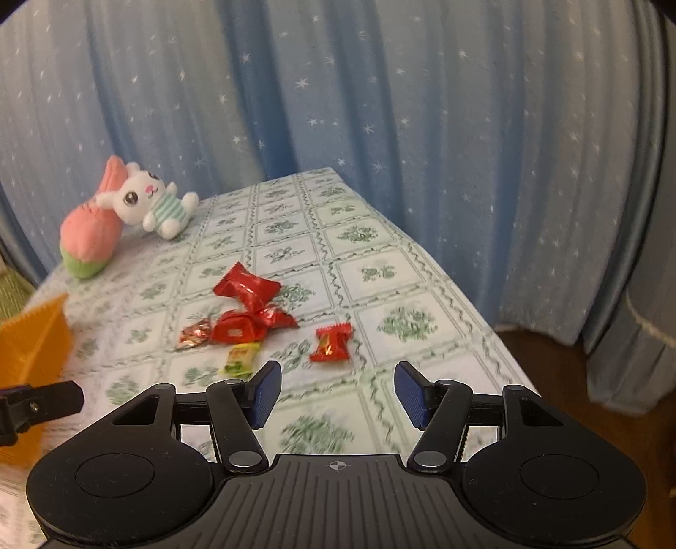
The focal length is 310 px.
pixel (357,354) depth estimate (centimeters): 27.0
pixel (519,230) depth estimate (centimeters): 89.0
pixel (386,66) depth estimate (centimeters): 60.5
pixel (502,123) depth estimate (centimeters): 60.5
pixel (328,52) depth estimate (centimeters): 55.9
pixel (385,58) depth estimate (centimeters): 58.7
